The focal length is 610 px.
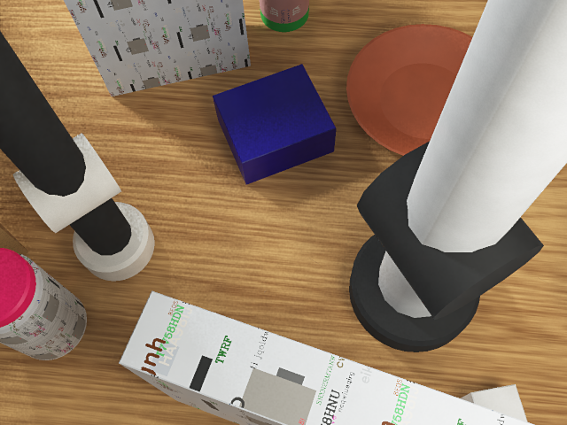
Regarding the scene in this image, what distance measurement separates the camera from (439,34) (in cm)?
68.9

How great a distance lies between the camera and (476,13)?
28.59 inches

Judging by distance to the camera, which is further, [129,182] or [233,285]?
[129,182]

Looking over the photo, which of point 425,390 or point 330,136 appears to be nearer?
point 425,390

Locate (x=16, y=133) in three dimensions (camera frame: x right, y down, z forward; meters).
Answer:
(-0.164, -0.049, 0.375)

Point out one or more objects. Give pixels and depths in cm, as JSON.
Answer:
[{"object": "box", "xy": [275, 123], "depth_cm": 61.5}]

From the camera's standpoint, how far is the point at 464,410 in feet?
1.189

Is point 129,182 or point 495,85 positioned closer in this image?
point 495,85

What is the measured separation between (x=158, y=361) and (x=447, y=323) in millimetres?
277

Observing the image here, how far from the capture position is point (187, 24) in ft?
2.030

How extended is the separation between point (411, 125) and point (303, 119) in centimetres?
12.7

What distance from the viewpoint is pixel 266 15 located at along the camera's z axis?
2.329 ft

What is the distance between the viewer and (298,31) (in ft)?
2.372

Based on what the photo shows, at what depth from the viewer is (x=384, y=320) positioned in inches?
21.45

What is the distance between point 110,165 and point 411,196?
37.6cm

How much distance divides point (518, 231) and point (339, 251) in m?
0.233

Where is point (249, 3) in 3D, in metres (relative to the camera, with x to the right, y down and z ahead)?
(-0.042, -0.255, 0.743)

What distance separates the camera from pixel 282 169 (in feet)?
2.111
